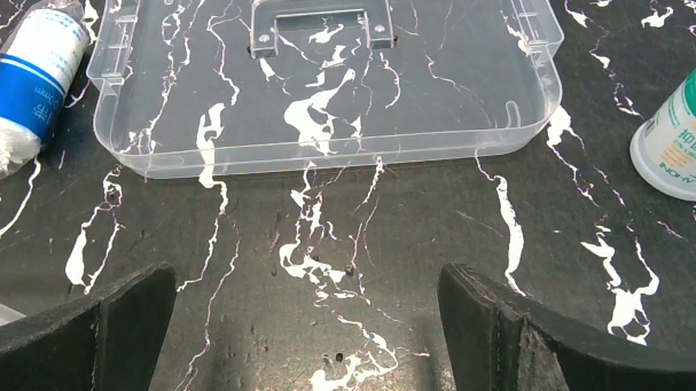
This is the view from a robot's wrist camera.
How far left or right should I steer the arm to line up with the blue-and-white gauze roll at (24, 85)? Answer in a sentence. With respect to the gripper tips, the lateral displacement of the blue-and-white gauze roll at (24, 85) is 0.141 m to the left.
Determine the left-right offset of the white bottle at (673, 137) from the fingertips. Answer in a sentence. The horizontal offset in the image from the tool tip to the white bottle at (673, 137) is 0.153 m to the right.
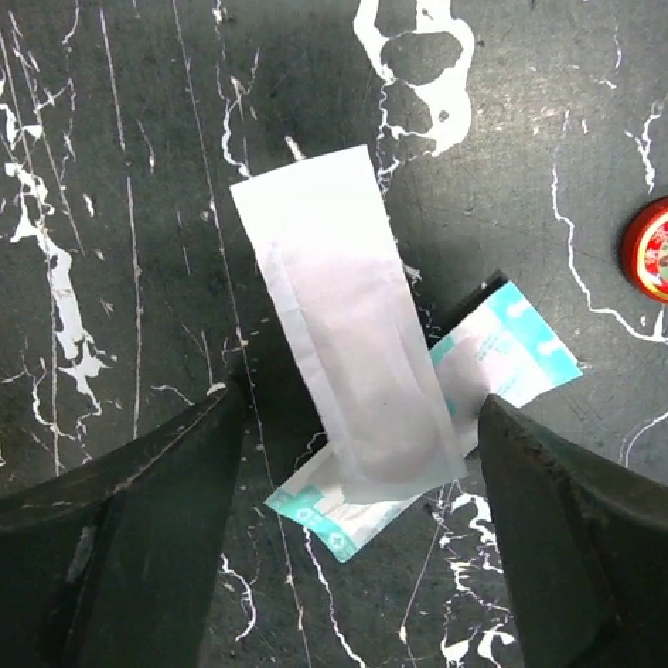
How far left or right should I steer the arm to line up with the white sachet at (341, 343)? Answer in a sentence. With respect to the gripper tips, the lateral displacement of the white sachet at (341, 343) is 0.004 m to the left.
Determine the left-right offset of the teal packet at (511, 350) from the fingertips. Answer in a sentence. The horizontal offset in the image from the tool tip to the teal packet at (511, 350) is 0.040 m to the right.
